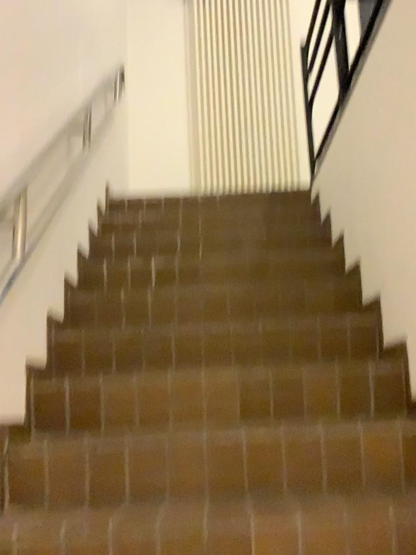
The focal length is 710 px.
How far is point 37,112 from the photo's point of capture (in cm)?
251

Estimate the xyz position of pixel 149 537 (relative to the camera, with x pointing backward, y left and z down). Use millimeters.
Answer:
(-1696, 139, 619)

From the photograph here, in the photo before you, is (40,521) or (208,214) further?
(208,214)

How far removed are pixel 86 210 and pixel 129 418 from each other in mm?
1893

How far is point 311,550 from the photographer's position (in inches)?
62.3

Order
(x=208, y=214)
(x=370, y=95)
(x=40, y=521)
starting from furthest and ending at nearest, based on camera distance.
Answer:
(x=208, y=214), (x=370, y=95), (x=40, y=521)

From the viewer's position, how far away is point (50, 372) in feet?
8.02

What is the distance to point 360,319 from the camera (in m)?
2.71

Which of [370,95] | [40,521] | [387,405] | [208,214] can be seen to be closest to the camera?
[40,521]

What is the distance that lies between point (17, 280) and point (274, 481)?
0.97 meters

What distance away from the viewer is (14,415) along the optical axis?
207cm

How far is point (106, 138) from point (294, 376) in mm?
2538

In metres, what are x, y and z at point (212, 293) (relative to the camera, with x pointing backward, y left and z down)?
(-3.13, -0.02, 0.07)

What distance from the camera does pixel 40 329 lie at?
248 cm

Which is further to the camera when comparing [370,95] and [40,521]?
[370,95]

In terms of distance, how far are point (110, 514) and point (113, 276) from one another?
176cm

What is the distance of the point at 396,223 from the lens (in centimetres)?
222

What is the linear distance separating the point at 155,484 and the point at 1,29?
136 centimetres

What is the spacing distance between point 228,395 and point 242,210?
2.26 meters

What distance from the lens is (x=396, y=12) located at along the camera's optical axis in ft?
7.10

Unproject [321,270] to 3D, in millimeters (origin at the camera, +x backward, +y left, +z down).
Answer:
(-3319, -534, -34)

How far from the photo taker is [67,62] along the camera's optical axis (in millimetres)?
3163
